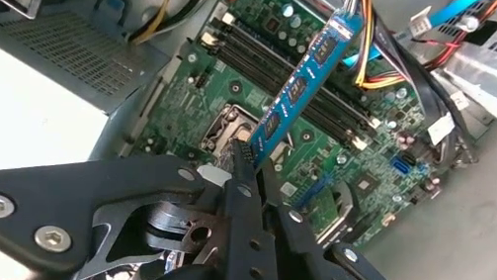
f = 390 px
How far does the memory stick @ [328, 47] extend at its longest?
around 63 mm
